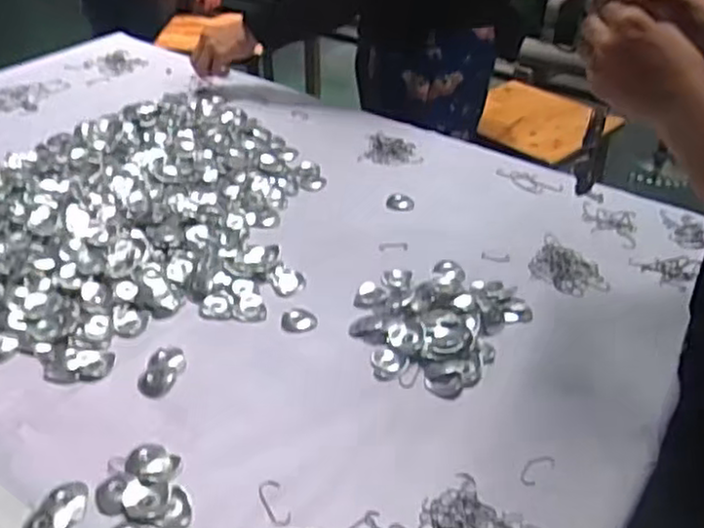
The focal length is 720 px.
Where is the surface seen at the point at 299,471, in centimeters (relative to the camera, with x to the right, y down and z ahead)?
(-4.3, 17.2, 59.4)

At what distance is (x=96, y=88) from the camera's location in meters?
1.220

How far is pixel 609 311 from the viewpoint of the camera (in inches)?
30.01

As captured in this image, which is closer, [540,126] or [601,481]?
[601,481]

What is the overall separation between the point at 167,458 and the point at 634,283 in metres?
0.532

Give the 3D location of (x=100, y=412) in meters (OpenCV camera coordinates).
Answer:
(-0.225, 0.133, 0.640)

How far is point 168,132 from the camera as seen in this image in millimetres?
1047

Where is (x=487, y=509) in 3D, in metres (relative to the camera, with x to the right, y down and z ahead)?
(0.107, 0.195, 0.568)

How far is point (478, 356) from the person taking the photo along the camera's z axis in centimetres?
69.0

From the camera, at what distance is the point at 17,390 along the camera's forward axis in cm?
66.1

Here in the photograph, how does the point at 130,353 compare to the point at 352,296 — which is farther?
the point at 352,296

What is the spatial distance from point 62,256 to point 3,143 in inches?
13.82

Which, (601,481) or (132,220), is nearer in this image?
(601,481)

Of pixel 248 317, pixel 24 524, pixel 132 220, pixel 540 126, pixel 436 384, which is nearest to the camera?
pixel 24 524

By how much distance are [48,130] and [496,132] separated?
2.810ft

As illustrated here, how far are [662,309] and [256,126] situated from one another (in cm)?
64.4

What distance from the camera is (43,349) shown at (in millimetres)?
701

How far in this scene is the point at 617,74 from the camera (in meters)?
0.521

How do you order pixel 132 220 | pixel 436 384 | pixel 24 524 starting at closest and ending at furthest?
pixel 24 524
pixel 436 384
pixel 132 220

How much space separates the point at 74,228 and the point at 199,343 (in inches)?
8.60

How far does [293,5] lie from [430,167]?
83.2 centimetres

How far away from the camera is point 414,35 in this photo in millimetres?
1169

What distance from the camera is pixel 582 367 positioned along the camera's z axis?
2.265ft
